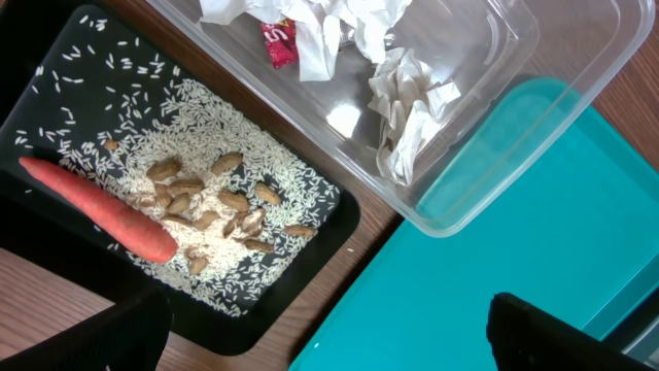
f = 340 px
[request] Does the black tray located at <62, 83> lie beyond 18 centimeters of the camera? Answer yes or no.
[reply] yes
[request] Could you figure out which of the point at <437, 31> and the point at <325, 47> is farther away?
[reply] For the point at <437, 31> versus the point at <325, 47>, the deeper object is the point at <437, 31>.
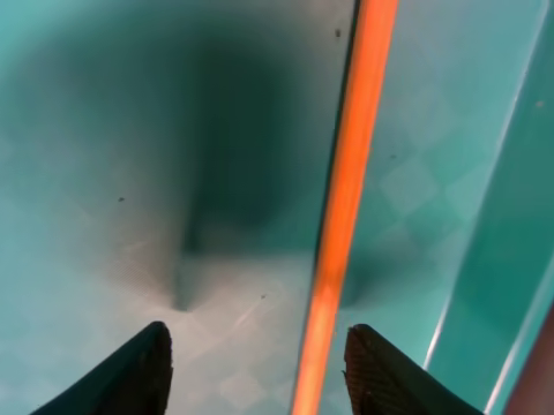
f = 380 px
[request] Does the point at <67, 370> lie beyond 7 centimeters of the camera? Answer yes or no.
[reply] yes
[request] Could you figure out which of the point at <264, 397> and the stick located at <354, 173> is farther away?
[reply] For the point at <264, 397> versus the stick located at <354, 173>, the deeper object is the point at <264, 397>.
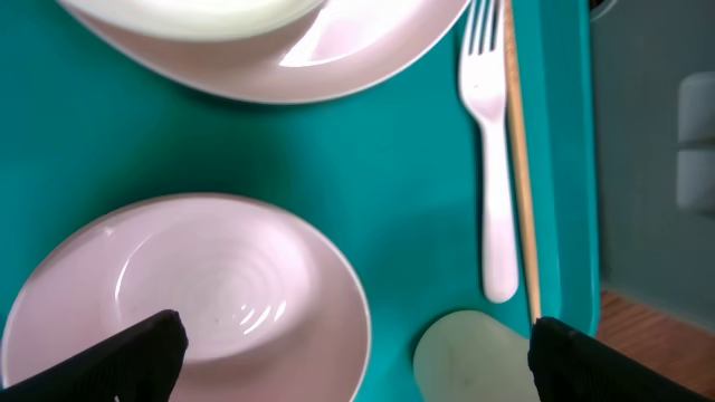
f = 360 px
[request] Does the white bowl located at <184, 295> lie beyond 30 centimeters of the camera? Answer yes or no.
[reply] no
